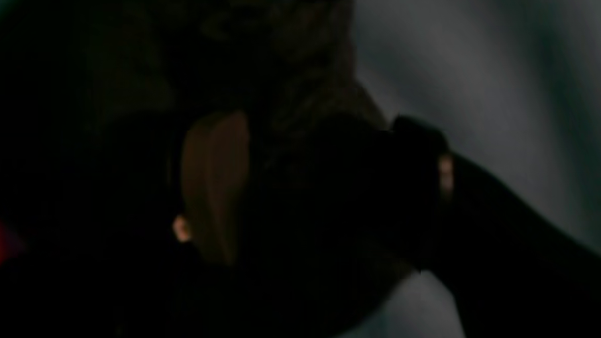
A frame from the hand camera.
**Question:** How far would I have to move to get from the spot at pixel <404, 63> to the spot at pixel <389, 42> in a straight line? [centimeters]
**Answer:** 1.1

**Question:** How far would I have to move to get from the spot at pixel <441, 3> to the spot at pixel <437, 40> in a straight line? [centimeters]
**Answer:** 1.5

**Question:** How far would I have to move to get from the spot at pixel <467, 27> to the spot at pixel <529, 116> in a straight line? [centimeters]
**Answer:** 4.0

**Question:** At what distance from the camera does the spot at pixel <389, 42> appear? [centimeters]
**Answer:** 14.1

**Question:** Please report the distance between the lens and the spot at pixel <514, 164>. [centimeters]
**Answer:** 12.6

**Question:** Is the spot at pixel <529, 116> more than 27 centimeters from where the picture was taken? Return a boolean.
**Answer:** False

